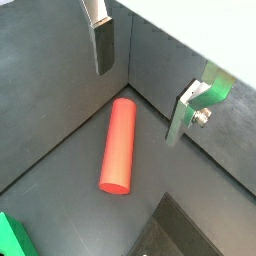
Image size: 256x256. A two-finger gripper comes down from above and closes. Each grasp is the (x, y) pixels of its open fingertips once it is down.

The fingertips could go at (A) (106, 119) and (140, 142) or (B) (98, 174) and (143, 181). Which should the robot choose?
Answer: A

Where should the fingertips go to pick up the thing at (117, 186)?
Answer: [[102, 142], [138, 148]]

